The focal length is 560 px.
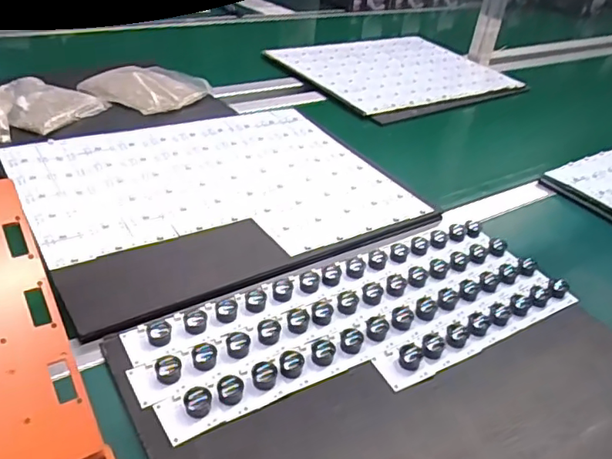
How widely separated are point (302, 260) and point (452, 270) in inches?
6.88

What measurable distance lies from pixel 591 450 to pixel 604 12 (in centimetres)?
189.5

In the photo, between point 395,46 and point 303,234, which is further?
point 395,46

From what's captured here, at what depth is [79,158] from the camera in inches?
29.39

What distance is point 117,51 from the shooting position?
4.656 ft

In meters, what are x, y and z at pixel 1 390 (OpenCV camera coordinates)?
(-0.207, 0.109, 0.382)

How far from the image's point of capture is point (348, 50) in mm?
1303

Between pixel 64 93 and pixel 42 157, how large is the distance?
19.8 cm

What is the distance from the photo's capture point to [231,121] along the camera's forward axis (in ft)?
2.947

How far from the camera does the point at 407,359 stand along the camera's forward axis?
1.724 ft

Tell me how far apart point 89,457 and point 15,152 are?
0.493 m

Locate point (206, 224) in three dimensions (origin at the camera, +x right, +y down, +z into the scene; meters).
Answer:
(-0.117, -0.006, 0.667)

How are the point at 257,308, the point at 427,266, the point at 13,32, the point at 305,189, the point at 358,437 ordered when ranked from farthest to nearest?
1. the point at 13,32
2. the point at 305,189
3. the point at 427,266
4. the point at 257,308
5. the point at 358,437

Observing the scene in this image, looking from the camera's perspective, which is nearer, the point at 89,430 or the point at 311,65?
the point at 89,430

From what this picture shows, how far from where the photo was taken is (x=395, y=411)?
1.603ft

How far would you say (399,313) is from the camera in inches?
22.54

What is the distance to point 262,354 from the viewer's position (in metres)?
0.523

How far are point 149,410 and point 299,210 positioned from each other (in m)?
0.330

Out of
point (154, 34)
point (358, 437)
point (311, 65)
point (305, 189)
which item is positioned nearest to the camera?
point (358, 437)

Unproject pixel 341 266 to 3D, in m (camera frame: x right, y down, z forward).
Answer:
(0.040, 0.042, 0.631)

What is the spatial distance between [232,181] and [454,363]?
0.378 meters

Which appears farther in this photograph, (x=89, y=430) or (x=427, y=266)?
(x=427, y=266)

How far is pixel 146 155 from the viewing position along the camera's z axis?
0.772m
